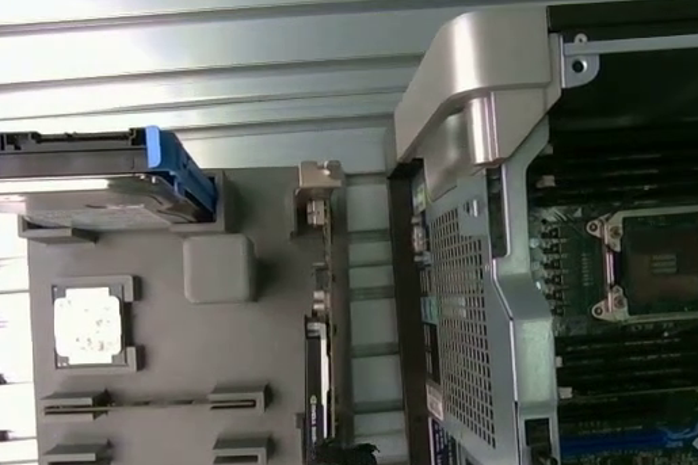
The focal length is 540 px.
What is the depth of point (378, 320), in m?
0.375
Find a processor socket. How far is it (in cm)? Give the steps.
Location: (664, 254)
Opposite edges: (657, 209), (664, 319)
Span in the image = sqrt((664 - 657)**2 + (319 - 209)**2) = 110 px
Real span ~ 7.4 cm
Distance from the camera = focal length * real span / span in the image = 540 * 7.4 / 110 = 36.3 cm
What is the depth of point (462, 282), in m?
0.262
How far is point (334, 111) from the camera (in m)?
0.370
